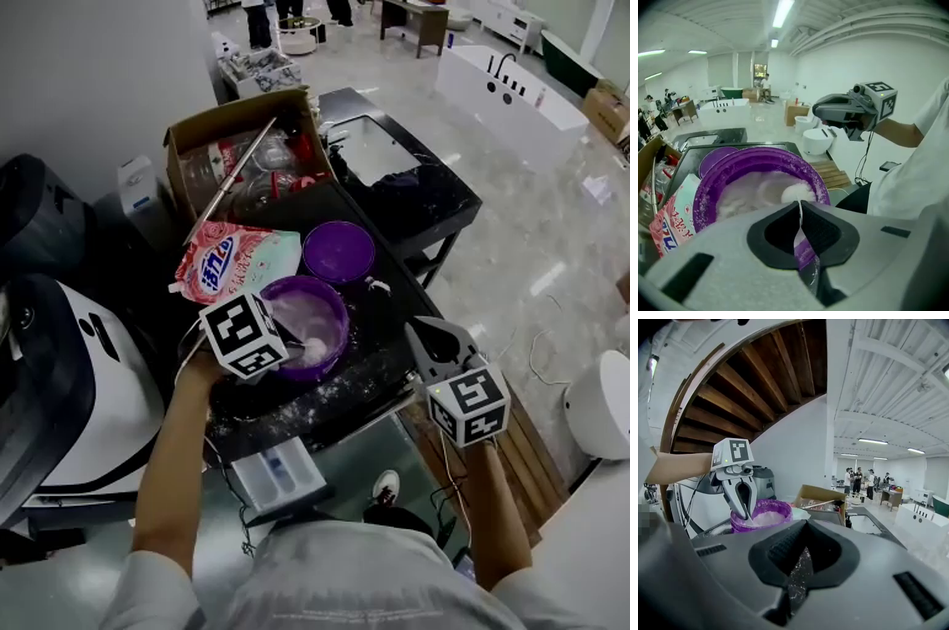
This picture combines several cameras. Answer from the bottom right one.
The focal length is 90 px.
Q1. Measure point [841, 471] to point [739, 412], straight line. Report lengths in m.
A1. Around 4.834m.

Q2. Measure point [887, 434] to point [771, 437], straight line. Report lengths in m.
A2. Around 3.689m.

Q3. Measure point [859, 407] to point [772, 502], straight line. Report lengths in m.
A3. Around 2.493m.

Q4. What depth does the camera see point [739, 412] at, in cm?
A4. It's roughly 102.9cm from the lens.

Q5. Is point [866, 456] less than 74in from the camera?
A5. No

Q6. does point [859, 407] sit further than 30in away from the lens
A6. Yes

